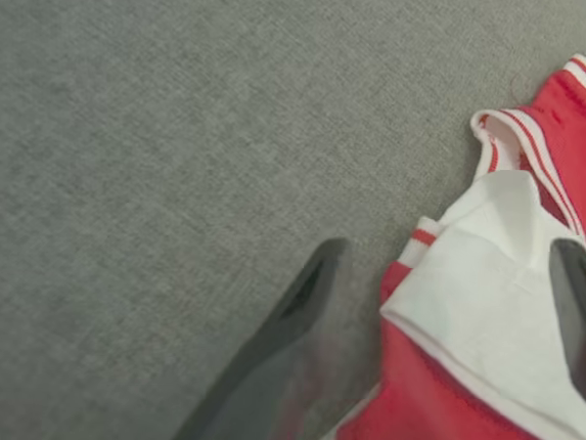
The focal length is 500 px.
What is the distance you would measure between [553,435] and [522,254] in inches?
2.06

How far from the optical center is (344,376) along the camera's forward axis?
0.430 ft

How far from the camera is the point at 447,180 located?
0.547 feet

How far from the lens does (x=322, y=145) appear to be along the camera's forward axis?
155 mm

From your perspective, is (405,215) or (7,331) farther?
(405,215)

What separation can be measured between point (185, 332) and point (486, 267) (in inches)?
3.14

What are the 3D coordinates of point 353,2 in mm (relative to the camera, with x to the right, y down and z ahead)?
(22, -80, 185)

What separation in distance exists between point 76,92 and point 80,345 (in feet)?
0.20

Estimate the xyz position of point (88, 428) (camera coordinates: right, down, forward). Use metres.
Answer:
(-0.040, 0.042, 0.114)

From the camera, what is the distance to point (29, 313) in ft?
0.39

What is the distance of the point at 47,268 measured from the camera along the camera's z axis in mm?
122

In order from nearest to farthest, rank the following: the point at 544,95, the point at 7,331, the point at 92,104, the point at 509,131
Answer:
the point at 7,331 < the point at 92,104 < the point at 509,131 < the point at 544,95

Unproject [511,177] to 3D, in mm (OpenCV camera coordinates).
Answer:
(69, -14, 150)

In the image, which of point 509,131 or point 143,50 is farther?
point 509,131

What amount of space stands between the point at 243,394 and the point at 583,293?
5.7cm

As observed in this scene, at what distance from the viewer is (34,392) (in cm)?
11.4

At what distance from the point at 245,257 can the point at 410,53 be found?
10.3 cm

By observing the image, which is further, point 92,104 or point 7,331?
point 92,104

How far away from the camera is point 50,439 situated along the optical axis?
0.366 ft

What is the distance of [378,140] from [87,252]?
0.09m

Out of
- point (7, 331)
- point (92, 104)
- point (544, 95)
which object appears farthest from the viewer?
point (544, 95)

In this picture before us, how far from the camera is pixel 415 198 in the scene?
0.16 m

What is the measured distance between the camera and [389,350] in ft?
0.41
